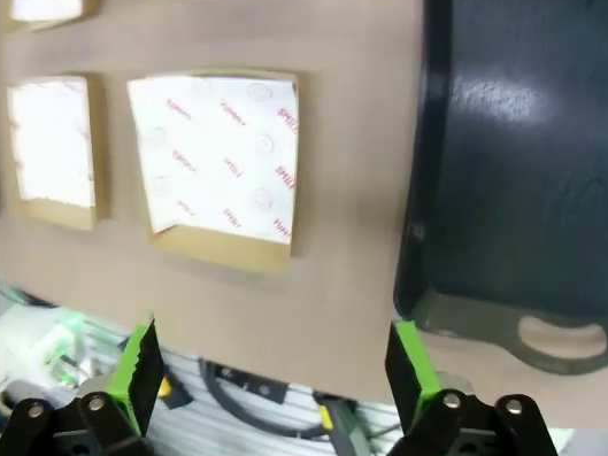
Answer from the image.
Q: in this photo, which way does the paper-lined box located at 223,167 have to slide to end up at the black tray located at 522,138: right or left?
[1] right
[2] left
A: 1
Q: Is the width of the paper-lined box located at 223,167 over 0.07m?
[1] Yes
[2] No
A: 1
